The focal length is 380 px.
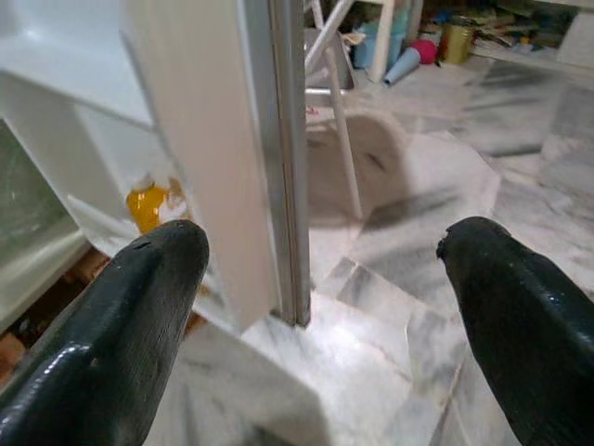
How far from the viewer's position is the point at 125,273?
69 millimetres

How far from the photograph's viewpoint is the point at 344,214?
1.113m

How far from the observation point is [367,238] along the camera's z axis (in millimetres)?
1050

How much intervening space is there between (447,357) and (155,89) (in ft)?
2.648

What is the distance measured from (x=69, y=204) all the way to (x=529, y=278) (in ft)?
2.291

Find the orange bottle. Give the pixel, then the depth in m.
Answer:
[147, 199], 0.500 m

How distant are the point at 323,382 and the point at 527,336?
31.38 inches

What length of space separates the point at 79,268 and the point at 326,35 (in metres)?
0.644

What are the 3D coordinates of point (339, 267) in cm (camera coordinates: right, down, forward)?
(11.3, 12.7, 98.6)

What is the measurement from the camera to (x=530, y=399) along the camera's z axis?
0.222 feet

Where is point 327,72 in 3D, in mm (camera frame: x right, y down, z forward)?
(66, -306, 795)

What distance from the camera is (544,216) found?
1102 millimetres

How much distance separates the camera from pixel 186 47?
0.289 meters

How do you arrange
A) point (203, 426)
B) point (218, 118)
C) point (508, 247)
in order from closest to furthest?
1. point (508, 247)
2. point (218, 118)
3. point (203, 426)

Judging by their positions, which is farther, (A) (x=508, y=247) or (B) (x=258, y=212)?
(B) (x=258, y=212)

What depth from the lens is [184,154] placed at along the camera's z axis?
33.4cm

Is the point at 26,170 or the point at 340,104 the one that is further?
the point at 340,104

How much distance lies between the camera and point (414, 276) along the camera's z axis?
96.4 cm
